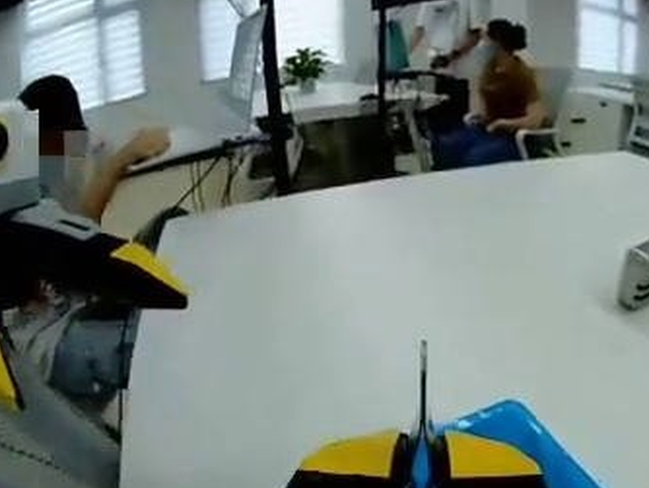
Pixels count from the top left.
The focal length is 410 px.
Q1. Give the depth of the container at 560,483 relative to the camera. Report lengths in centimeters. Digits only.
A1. 17

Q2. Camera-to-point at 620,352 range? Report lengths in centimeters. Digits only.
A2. 29

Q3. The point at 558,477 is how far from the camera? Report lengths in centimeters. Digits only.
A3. 18

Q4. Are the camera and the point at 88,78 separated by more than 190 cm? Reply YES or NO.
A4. YES

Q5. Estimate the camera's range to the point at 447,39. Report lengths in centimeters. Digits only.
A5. 211

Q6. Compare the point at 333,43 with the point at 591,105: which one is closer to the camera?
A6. point at 591,105

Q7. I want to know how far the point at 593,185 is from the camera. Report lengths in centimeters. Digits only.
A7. 68

